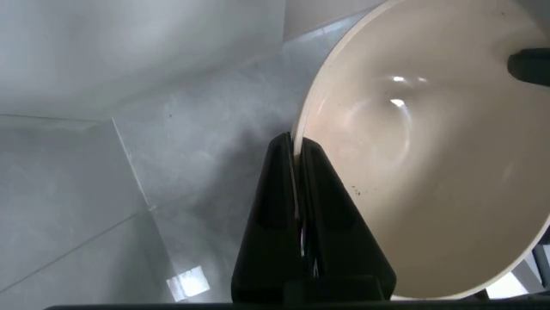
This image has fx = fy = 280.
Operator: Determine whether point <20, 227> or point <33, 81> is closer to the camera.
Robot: point <33, 81>
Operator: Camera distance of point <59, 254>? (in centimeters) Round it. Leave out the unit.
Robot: 43
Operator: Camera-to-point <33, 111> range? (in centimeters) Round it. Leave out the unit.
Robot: 38
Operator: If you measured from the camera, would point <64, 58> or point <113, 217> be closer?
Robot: point <64, 58>
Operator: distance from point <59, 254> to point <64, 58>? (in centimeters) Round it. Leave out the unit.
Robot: 31
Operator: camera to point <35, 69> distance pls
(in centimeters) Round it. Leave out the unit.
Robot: 29
